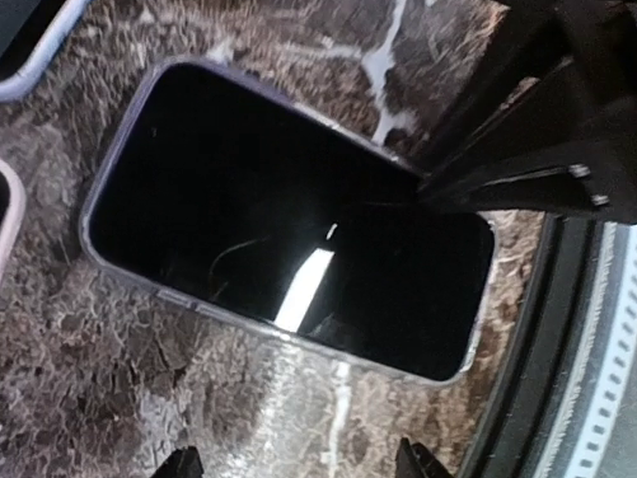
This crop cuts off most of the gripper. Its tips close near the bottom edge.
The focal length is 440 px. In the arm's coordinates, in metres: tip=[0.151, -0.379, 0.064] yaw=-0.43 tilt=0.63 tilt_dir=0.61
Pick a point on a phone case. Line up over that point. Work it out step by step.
Phone case: at (8, 89)
Spot straight below the gripper: (247, 414)
Gap right in the picture ≈ -0.082 m
Gap up in the picture ≈ 0.104 m
Picture right, in the arm's axes = (cos(yaw), sin(yaw)) = (cos(-0.43), sin(-0.43)) = (0.909, -0.417)
Picture up, in the arm's axes = (-sin(yaw), cos(yaw)) = (0.417, 0.909)
Move = gap right * picture right + gap up * picture up = -0.082 * (0.909, -0.417) + 0.104 * (0.417, 0.909) = (-0.031, 0.129) m
New position = tip + move = (0.151, -0.379) + (-0.031, 0.129) = (0.120, -0.250) m
Distance to move = sqrt((-0.031)^2 + 0.129^2) = 0.133 m
Lined up to begin with (within 0.02 m)? 0.133 >= 0.02, so no
